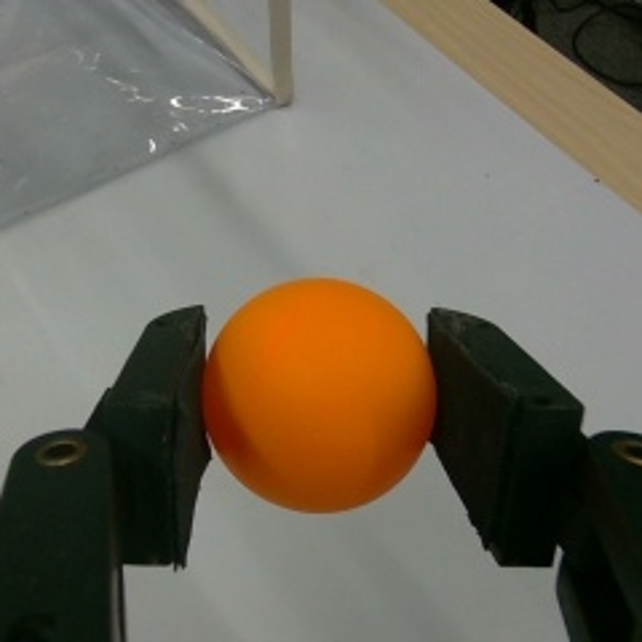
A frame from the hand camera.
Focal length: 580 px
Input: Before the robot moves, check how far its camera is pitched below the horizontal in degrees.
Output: around 59 deg
